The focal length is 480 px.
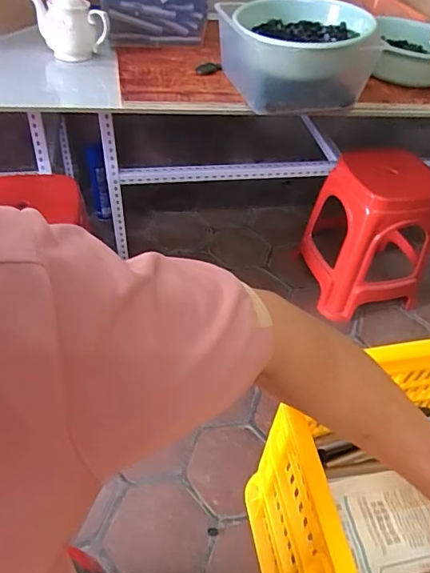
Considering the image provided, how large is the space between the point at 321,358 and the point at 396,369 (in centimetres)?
18.8

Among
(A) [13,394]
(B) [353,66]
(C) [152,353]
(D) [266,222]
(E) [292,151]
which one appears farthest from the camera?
(D) [266,222]

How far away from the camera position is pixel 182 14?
119.4 centimetres

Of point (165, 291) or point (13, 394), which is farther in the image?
point (165, 291)

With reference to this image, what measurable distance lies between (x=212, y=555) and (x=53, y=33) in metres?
1.26

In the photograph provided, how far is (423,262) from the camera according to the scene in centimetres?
144.6

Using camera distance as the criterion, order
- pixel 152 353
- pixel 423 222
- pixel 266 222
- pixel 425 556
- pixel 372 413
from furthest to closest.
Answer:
pixel 266 222 → pixel 423 222 → pixel 425 556 → pixel 372 413 → pixel 152 353

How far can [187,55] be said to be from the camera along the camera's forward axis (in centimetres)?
123.3

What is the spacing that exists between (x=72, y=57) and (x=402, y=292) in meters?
1.13

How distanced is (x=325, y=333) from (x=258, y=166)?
1133 millimetres

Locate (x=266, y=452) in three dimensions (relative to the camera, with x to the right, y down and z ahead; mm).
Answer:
(66, 211, 614)

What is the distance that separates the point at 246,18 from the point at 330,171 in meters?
0.54

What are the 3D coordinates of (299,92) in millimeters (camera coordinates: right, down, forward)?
(193, -445, 1083)

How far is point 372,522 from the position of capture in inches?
20.29

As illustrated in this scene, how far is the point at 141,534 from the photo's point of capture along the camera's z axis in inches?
40.64

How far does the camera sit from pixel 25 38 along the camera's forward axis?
3.846ft

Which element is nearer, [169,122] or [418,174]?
[418,174]

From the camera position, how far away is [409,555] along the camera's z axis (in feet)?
1.62

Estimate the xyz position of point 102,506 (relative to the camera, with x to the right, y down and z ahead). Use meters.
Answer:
(-0.254, 0.494, 1.085)

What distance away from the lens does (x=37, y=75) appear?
1.17m

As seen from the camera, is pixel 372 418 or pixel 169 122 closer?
pixel 372 418

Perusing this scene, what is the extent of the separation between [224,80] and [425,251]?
77.7 centimetres

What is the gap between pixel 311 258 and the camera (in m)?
1.56
